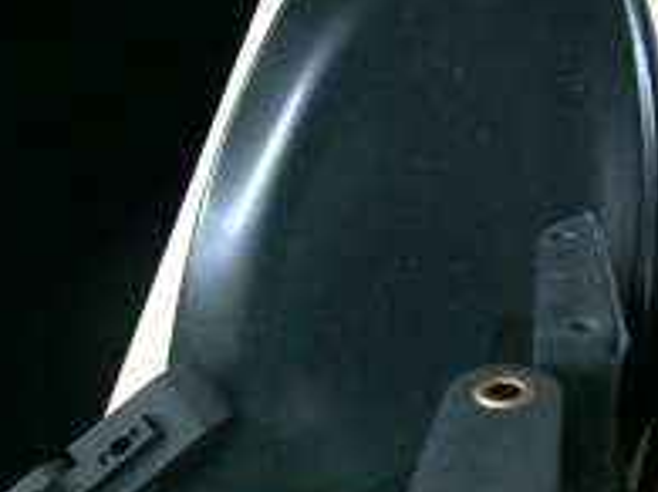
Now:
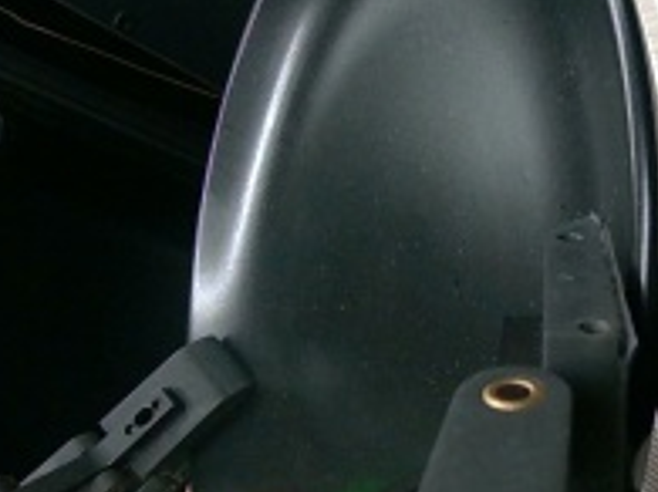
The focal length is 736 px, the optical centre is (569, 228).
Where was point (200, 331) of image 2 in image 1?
moved
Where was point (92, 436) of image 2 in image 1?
moved
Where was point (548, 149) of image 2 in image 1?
moved
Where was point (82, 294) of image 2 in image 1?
out of view
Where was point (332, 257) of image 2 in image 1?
moved
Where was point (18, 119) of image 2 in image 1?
out of view
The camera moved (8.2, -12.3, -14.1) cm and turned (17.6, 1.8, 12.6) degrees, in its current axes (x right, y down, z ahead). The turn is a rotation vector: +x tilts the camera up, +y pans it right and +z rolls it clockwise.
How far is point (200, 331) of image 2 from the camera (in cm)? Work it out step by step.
Match in image 1: it moved, so can't triangulate
Depth ≈ 24.4 cm
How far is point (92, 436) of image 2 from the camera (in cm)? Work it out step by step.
Match in image 1: it moved, so can't triangulate
Depth ≈ 22.0 cm
